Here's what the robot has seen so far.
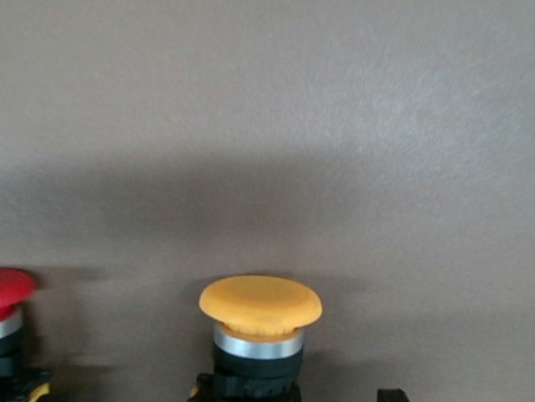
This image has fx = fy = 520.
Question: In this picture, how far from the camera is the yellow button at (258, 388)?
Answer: about 164 millimeters

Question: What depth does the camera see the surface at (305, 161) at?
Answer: about 184 millimeters

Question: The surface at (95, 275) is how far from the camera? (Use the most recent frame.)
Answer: about 190 millimeters

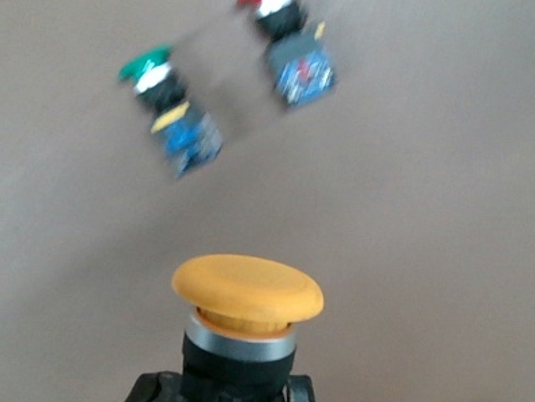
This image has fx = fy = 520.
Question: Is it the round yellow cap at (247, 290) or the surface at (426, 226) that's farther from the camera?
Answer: the surface at (426, 226)

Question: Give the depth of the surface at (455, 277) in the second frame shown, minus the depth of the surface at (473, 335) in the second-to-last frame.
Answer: 209 millimeters

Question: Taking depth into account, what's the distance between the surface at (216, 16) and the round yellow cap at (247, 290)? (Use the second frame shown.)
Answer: about 263 millimeters

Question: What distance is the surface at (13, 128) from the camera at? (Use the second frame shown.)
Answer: about 367 millimeters

